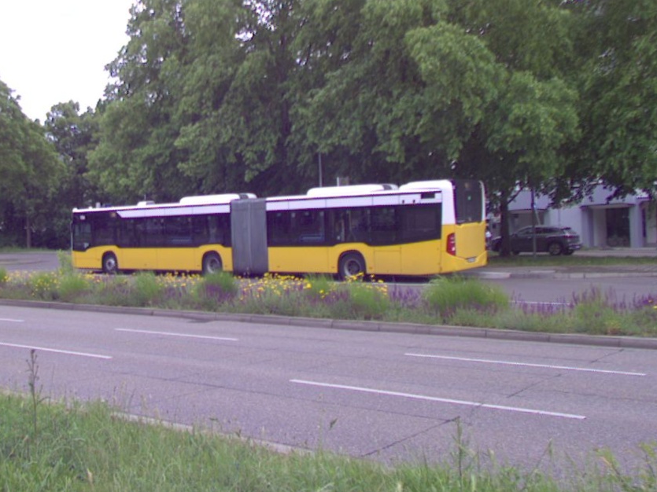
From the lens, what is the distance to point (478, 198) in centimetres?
2575

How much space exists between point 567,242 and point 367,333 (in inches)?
1234

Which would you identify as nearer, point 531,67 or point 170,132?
point 531,67

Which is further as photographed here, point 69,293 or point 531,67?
point 531,67

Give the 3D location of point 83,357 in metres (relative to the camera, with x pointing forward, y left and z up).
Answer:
(10.50, 3.37, -1.53)

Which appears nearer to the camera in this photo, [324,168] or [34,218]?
[324,168]

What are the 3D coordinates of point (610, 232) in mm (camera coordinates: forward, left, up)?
(59480, -18670, 923)

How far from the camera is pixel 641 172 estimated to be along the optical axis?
2824 cm

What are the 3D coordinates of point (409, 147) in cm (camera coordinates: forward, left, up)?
(2946, -277, 345)

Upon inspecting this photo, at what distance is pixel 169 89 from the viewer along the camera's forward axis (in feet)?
115

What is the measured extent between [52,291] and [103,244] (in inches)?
486

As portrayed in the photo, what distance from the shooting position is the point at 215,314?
683 inches

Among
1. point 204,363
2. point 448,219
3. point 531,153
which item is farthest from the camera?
point 531,153

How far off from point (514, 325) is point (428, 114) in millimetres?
13302

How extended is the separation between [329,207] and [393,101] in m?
4.52

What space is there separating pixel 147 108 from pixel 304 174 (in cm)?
933

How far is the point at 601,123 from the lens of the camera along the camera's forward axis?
29.2 m

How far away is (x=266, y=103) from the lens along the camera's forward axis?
117 feet

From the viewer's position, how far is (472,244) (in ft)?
82.8

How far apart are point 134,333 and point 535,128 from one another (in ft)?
50.8

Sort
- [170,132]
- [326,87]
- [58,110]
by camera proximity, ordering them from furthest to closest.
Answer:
[58,110] > [170,132] > [326,87]

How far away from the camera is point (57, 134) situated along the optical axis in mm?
71341

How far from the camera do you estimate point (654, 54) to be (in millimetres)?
27898
